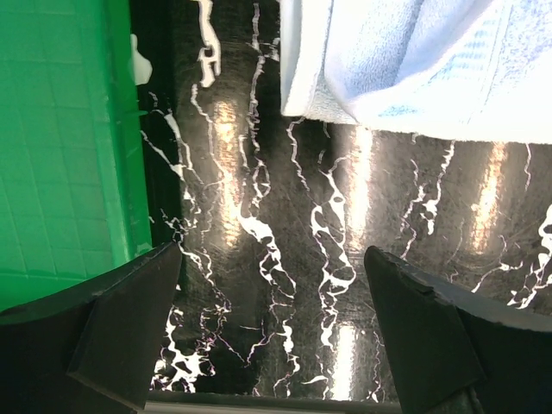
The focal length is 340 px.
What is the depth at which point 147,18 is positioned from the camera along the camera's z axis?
206mm

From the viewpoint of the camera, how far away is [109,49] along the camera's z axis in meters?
0.161

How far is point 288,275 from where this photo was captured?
0.267 m

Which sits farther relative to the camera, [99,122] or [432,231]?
[432,231]

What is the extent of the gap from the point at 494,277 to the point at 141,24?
1.005 ft

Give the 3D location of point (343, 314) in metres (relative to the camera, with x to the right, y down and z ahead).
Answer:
(0.055, 0.086, 0.277)

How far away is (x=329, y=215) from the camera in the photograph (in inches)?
9.67

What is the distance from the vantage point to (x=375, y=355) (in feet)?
0.954

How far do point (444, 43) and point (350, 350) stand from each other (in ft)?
0.789

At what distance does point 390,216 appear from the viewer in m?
0.243

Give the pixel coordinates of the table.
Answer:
(259, 233)

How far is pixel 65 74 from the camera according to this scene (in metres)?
0.220

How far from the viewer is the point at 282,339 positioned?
29.0 cm

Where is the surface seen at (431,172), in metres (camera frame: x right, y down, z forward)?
(0.106, -0.026, 0.230)

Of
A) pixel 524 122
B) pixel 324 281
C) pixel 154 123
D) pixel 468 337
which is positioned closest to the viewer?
pixel 468 337

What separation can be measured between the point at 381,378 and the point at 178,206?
232 millimetres

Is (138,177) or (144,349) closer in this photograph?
(144,349)

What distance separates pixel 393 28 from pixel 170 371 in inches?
12.77
